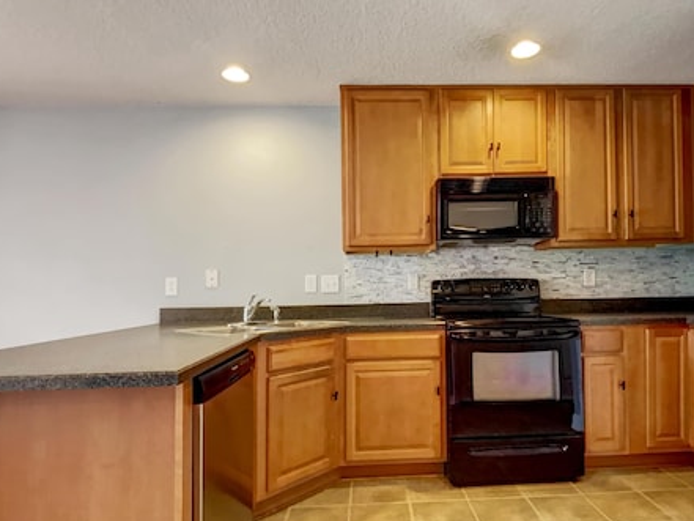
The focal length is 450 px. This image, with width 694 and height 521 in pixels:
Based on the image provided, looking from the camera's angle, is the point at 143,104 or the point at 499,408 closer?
the point at 499,408

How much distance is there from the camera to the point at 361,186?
274cm

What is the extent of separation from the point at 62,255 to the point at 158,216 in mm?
656

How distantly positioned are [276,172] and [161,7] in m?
1.17

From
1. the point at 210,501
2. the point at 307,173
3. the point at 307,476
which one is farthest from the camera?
the point at 307,173

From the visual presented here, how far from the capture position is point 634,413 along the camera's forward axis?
238 cm

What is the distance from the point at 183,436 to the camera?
4.28ft

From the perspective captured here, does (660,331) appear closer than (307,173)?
Yes

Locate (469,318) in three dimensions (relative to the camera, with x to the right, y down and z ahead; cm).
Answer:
(76, 36, 267)

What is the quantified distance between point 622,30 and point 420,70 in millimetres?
1015

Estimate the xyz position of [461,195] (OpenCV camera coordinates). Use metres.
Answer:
(0.68, -0.37, 2.62)

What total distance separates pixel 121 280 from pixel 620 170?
10.6ft

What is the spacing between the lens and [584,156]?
2652 millimetres

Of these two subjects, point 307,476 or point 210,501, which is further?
point 307,476

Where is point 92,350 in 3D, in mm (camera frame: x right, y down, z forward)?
(-844, 310, 1640)

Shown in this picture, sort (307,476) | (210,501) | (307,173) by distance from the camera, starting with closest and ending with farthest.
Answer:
(210,501)
(307,476)
(307,173)

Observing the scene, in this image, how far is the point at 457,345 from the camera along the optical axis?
2425 millimetres

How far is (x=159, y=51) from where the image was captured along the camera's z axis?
2.46m

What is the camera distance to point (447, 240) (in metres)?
2.64

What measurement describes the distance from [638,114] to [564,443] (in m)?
2.02

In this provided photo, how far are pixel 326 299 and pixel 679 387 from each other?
2.20m

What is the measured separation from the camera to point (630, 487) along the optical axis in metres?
2.18

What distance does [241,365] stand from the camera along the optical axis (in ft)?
5.89
